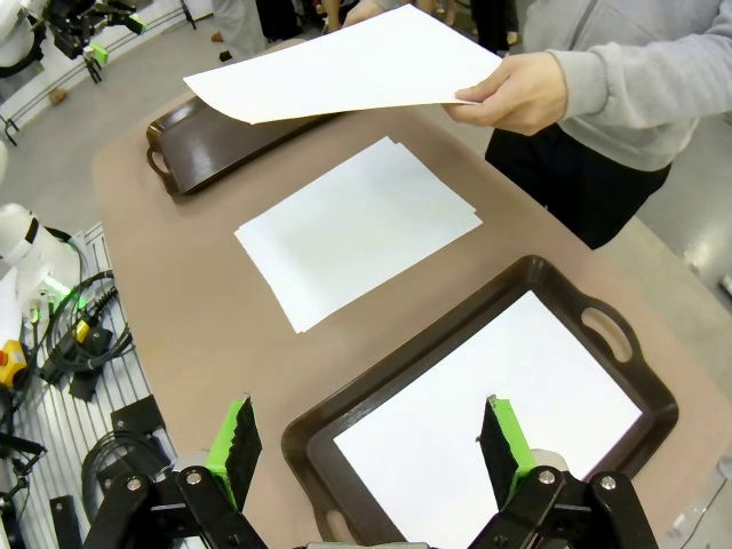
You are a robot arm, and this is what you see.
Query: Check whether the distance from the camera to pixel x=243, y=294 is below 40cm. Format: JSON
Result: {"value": false}
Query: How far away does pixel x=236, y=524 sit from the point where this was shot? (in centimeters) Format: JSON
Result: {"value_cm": 7.6}
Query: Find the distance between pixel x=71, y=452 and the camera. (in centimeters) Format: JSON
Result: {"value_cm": 59.2}
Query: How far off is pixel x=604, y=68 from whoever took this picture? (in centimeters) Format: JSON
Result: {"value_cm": 33.5}
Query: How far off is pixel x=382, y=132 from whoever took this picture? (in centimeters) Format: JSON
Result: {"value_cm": 67.4}
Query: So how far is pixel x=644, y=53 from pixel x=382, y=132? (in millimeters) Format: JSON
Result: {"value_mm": 444}
